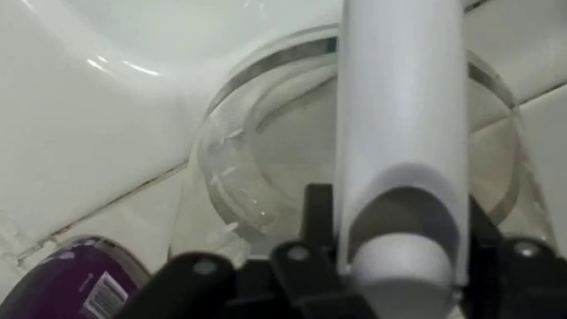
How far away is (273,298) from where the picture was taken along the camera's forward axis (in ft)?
0.39

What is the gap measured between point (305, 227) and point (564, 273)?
5.5 centimetres

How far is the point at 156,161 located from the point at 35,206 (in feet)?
0.28

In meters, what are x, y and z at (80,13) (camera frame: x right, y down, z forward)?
(-0.103, -0.074, 0.312)

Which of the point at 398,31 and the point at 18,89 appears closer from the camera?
the point at 398,31

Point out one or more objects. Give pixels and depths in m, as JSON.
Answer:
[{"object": "white handle", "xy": [402, 68], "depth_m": 0.146}]

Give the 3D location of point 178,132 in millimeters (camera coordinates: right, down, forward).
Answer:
(-55, -14, 324)

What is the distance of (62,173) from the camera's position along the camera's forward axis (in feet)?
1.14

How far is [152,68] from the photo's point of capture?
0.32m

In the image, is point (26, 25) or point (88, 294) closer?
point (26, 25)

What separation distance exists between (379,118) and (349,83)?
0.02 m

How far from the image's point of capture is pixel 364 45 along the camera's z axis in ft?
0.51

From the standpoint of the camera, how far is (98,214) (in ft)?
1.18

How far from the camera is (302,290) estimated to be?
0.369 ft

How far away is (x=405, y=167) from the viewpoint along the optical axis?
0.14 meters

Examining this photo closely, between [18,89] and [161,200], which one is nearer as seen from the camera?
[18,89]

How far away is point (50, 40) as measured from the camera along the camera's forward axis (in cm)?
30.7
